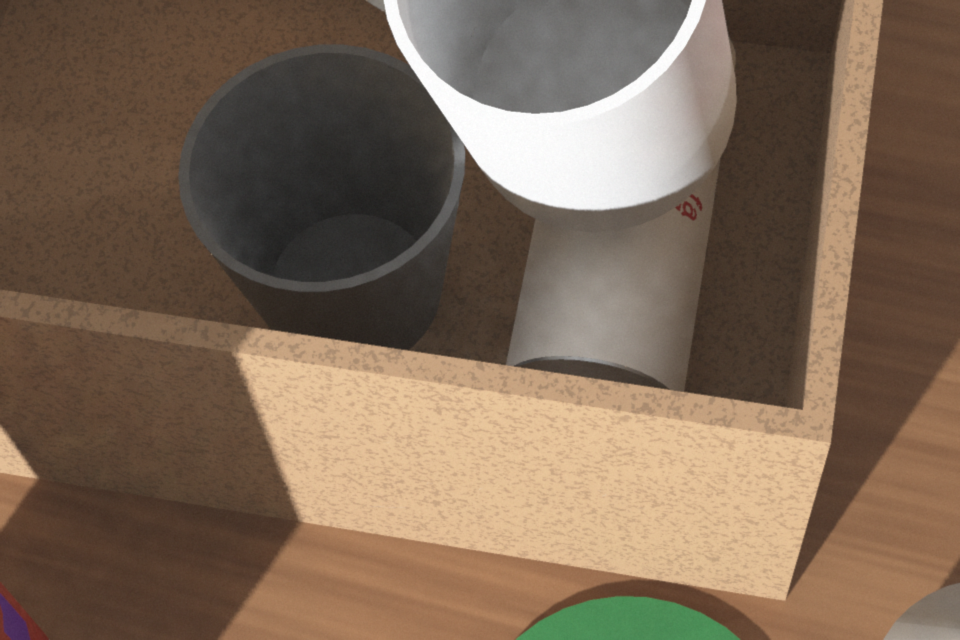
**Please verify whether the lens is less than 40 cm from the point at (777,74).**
No

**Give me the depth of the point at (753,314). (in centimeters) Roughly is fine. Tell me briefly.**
About 60 cm.

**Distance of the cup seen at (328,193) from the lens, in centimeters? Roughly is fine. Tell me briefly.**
Estimated at 61 cm.

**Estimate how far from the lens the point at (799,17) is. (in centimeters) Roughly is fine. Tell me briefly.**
About 63 cm.

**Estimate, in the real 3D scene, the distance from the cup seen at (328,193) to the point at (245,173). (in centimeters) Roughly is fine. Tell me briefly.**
Close to 4 cm.

